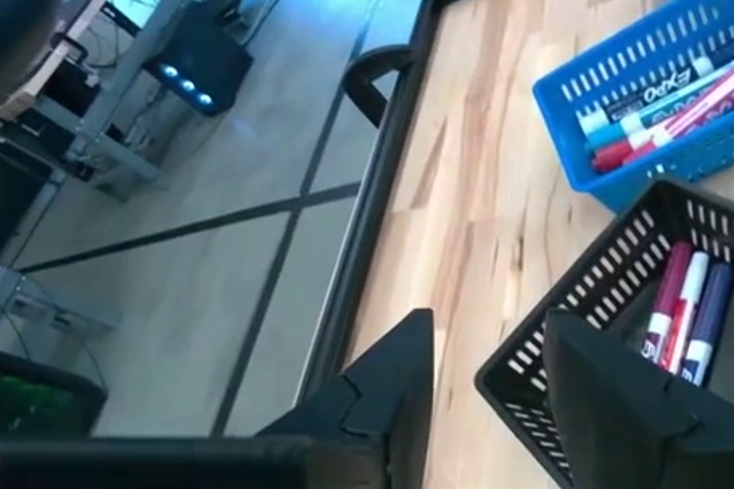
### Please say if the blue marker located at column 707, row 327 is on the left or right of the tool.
Right.

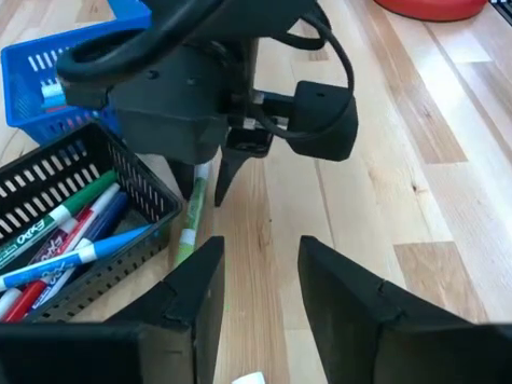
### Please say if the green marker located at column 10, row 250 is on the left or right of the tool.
Left.

